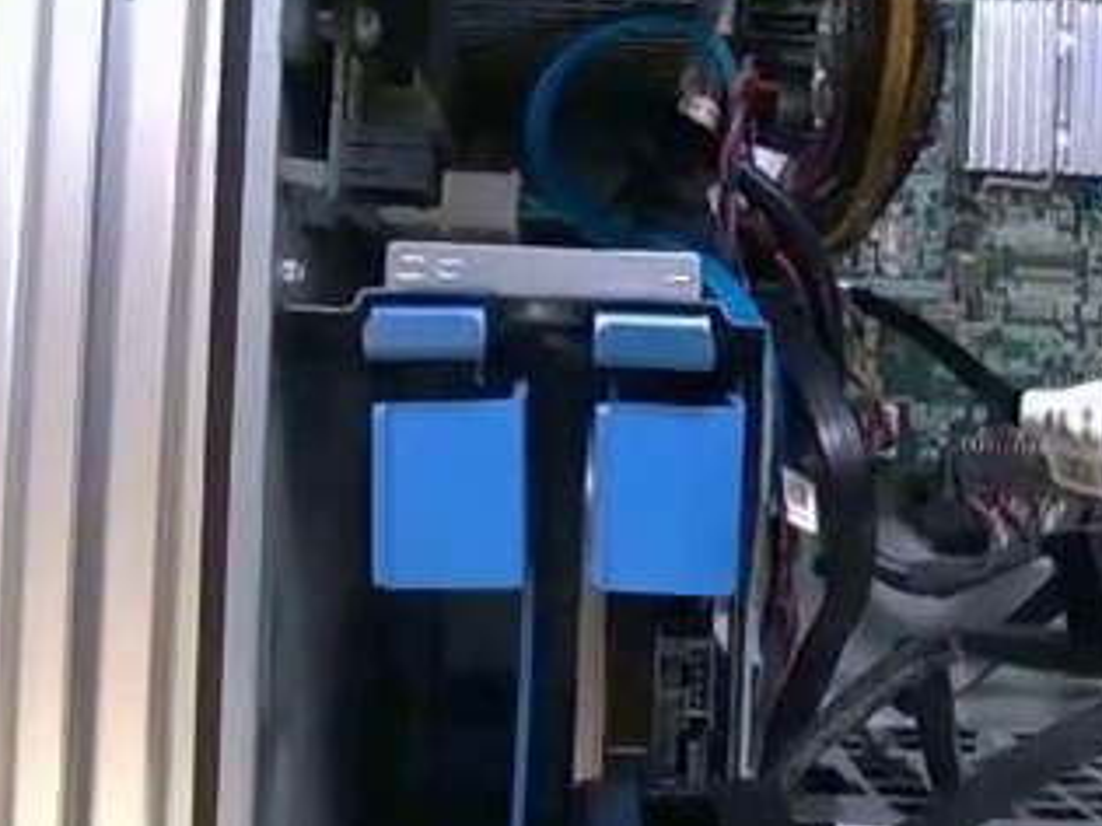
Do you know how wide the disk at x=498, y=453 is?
About 0.021 m.

